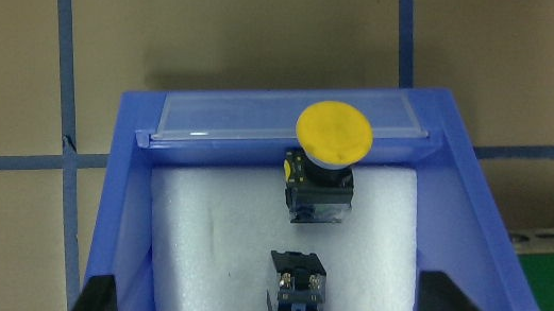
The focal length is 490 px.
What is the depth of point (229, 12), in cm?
34.6
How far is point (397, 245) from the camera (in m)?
0.320
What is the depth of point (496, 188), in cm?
35.1
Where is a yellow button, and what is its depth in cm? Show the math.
Position in the image: (334, 132)
Edge pixels: (300, 144), (368, 122)
Size in the image = √((368 - 300)² + (144 - 122)²) = 71 px
True size ≈ 3.8 cm
Distance from the camera = focal length × true size / size in the image = 490 × 3.8 / 71 = 26.2 cm
